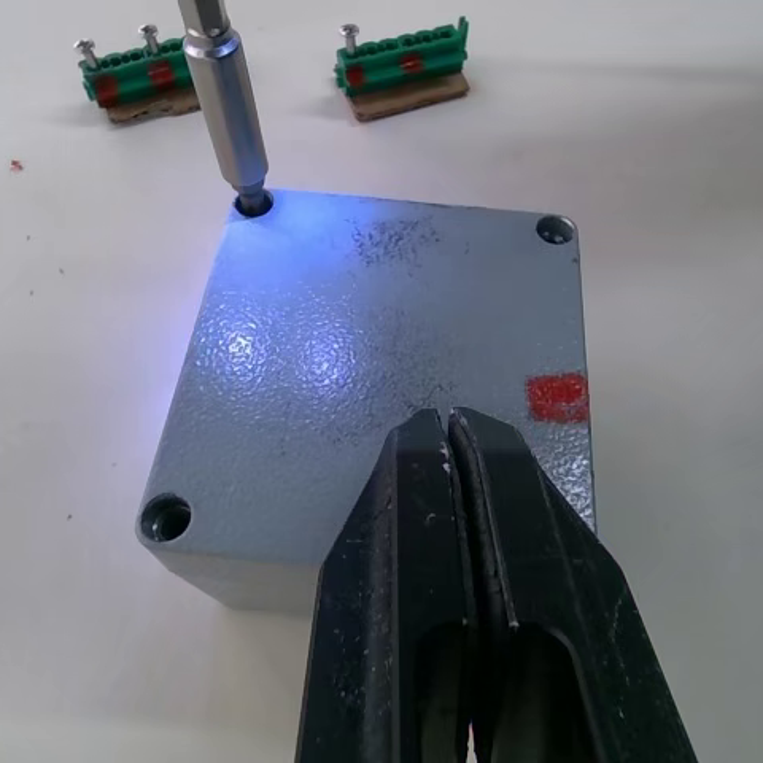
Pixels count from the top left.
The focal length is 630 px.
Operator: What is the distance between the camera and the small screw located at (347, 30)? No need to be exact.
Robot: The distance between the lens and the small screw located at (347, 30) is 8 inches.
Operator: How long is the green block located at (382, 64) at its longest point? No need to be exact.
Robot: Tip to tip, the green block located at (382, 64) measures about 2 inches.
